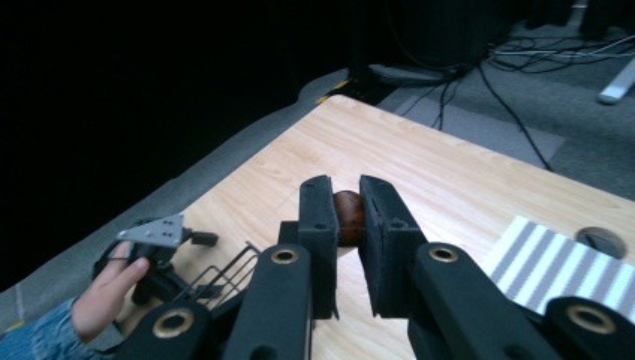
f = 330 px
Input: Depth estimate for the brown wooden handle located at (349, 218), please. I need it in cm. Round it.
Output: 10 centimeters
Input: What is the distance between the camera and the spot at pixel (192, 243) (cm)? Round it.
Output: 52 centimeters
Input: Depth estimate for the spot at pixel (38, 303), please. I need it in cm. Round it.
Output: 135 centimeters
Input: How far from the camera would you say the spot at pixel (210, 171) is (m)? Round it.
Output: 1.56 meters
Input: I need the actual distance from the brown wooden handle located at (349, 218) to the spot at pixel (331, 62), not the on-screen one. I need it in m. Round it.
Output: 1.79 meters
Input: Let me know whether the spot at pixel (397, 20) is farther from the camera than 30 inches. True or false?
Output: true
